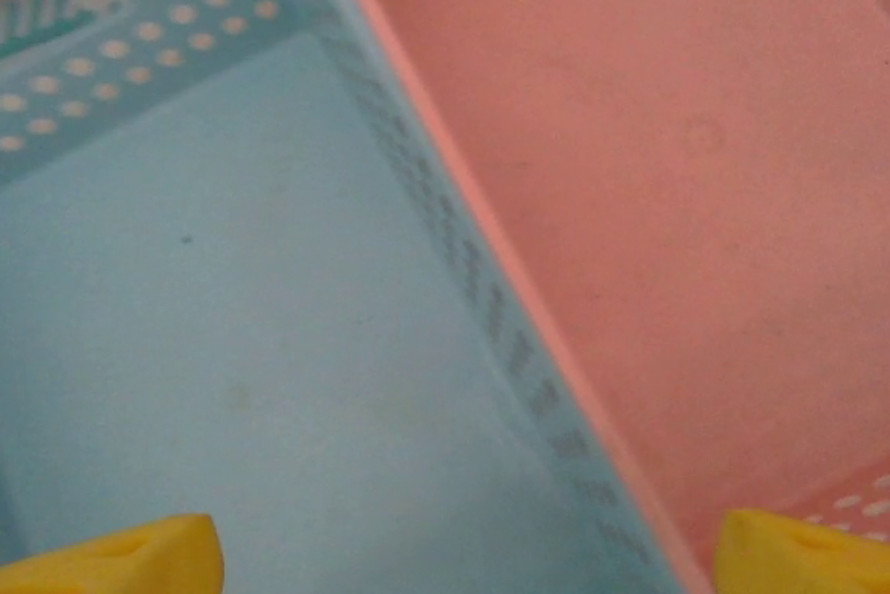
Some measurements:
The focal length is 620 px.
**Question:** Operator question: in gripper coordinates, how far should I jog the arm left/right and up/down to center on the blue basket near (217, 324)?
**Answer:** left by 9.7 cm; down by 4.0 cm

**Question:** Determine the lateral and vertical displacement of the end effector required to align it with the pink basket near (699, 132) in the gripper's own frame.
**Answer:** right by 9.8 cm; up by 2.7 cm

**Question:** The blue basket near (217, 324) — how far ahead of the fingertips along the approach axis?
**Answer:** 14.9 cm

